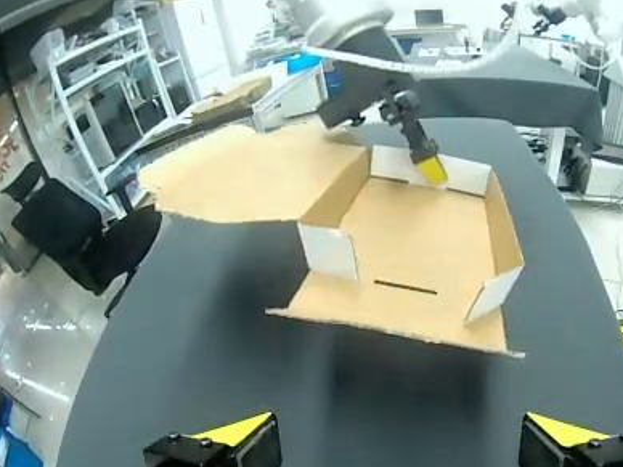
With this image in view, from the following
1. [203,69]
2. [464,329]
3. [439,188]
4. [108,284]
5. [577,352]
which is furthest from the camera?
[203,69]

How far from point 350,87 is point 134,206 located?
2.838 metres

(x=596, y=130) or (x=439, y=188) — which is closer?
(x=439, y=188)

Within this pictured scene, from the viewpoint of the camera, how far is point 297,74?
180.1 cm

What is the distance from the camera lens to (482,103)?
1.026 metres

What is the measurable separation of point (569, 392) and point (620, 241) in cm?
158.3

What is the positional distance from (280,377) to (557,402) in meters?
0.260

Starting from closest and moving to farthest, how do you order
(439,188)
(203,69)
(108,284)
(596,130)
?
(439,188) < (596,130) < (108,284) < (203,69)

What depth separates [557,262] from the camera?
0.309m

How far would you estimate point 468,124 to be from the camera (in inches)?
26.14

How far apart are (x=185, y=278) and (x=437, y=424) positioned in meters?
0.413

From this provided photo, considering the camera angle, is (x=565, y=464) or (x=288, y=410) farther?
(x=288, y=410)

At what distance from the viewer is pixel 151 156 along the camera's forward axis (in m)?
1.585

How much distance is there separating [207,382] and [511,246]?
327 mm

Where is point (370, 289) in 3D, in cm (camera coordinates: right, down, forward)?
(4.1, 4.0, 23.4)

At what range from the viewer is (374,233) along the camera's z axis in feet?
0.983

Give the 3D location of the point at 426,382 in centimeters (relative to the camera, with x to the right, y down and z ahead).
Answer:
(9.6, 12.8, 25.6)

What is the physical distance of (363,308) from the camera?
0.215 meters

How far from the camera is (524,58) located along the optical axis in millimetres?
1234

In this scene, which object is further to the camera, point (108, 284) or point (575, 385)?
point (108, 284)

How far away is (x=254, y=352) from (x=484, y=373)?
23.4cm

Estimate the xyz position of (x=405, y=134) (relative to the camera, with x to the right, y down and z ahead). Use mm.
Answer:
(92, -107, 335)

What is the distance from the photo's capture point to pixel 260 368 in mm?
325
